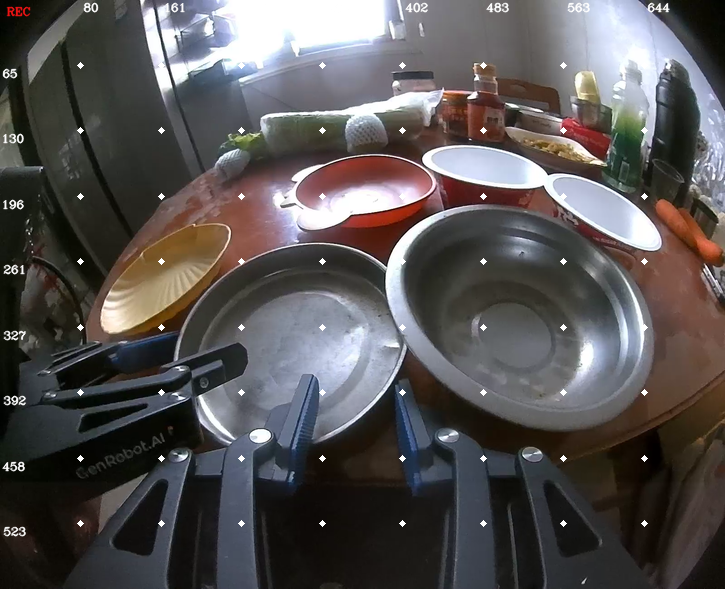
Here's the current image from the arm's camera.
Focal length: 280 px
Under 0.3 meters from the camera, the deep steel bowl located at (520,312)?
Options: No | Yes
Yes
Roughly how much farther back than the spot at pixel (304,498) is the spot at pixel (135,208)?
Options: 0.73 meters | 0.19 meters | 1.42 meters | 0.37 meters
0.73 meters
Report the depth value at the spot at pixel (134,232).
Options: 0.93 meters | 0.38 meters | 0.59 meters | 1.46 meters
0.93 meters
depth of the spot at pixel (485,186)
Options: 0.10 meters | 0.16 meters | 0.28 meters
0.16 meters
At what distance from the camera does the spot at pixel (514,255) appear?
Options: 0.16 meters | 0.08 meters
0.16 meters
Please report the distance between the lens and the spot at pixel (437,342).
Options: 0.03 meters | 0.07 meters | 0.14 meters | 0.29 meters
0.14 meters
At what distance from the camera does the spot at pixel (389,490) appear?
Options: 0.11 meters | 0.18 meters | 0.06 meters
0.11 meters
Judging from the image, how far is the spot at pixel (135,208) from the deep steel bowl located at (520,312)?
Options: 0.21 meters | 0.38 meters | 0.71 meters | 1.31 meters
1.31 meters
